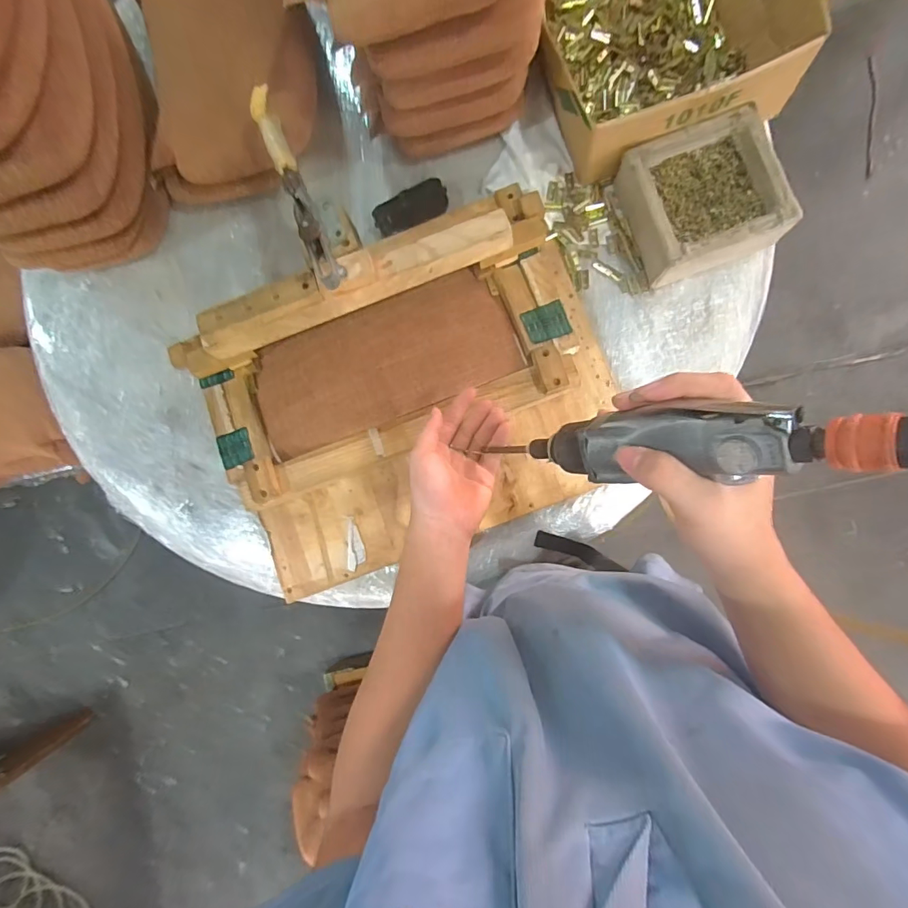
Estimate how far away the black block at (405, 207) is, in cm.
67.5
